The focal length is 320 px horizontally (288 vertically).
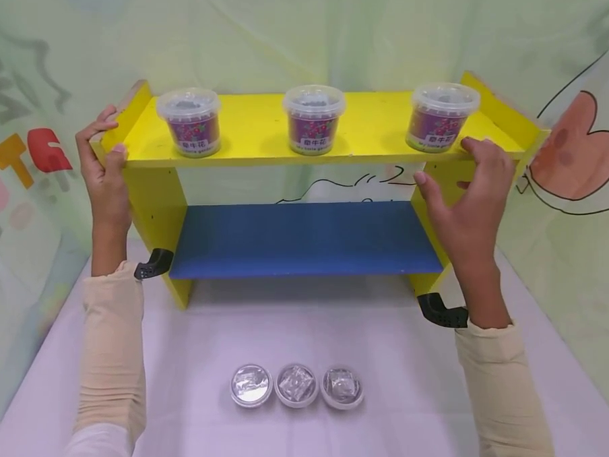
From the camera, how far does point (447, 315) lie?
389mm

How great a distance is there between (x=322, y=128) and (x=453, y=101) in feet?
0.47

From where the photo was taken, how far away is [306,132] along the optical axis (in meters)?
0.35

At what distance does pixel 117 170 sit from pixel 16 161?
33.7 centimetres

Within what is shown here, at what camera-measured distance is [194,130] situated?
1.098 ft

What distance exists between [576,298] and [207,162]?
70.5cm

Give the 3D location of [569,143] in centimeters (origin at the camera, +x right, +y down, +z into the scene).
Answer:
(49.5, -17.6, 65.0)

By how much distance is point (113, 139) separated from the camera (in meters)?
0.37

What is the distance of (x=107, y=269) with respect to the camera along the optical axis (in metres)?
0.37

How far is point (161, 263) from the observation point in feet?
1.29

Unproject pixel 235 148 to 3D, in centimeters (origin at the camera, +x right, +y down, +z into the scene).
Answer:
(-8.6, -10.9, 39.1)

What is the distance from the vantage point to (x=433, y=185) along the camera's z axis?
0.38 metres

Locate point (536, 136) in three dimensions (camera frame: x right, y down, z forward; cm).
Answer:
(25.6, -11.3, 37.9)

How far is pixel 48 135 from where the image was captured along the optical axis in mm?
558

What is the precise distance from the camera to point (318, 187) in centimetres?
72.9

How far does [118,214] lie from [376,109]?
0.39m

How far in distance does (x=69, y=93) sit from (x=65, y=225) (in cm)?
32.1
